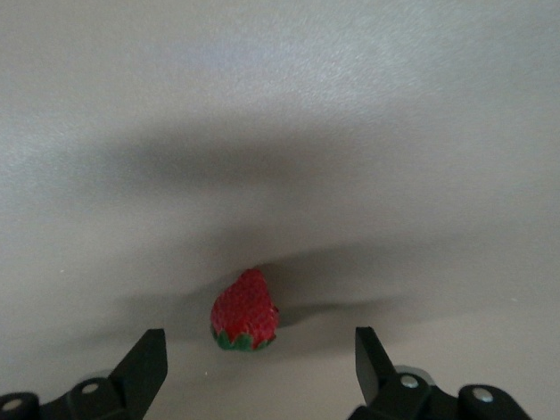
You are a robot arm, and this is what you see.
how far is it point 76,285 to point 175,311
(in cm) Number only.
5.1
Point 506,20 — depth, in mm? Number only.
135
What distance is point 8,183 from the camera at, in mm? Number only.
158
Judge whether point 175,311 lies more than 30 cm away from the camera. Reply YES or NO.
NO.
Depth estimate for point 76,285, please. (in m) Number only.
0.172
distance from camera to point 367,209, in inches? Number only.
6.2
